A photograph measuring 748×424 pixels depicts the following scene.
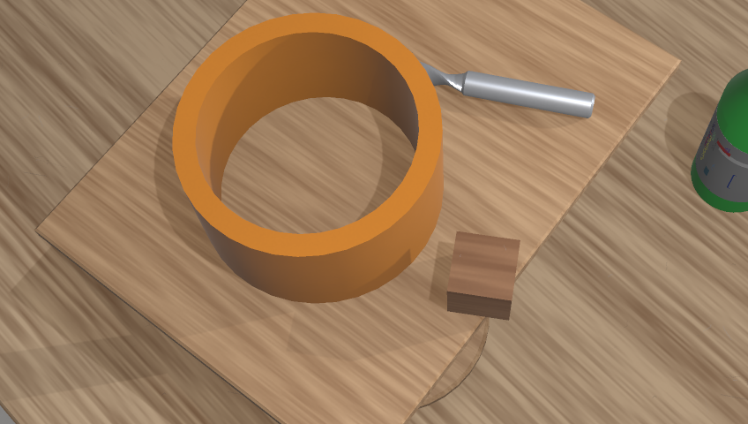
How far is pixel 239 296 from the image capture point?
16.92 inches

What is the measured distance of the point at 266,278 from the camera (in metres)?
0.41

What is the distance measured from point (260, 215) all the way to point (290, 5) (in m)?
0.09

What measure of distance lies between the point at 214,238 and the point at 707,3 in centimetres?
42.2

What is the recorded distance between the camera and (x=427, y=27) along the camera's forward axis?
46.8 centimetres

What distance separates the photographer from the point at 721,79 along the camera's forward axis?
693 mm

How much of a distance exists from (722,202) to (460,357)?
0.556ft

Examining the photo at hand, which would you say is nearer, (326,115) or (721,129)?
(326,115)

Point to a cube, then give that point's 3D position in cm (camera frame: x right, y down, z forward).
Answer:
(482,275), at (3.7, 2.1, 40.4)

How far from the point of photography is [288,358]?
420 millimetres

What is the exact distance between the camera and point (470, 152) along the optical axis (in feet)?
1.46

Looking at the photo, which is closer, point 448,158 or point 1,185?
point 448,158

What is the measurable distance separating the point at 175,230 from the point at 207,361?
0.05 meters

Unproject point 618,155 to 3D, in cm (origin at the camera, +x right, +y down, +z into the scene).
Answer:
(14.0, -3.3, 67.9)

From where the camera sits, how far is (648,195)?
66.8 cm

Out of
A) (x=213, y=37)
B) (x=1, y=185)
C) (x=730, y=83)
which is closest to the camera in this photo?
(x=213, y=37)

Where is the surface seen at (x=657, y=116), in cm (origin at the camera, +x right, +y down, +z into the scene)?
(16.4, -5.6, 68.7)

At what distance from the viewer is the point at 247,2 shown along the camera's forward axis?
1.568 ft
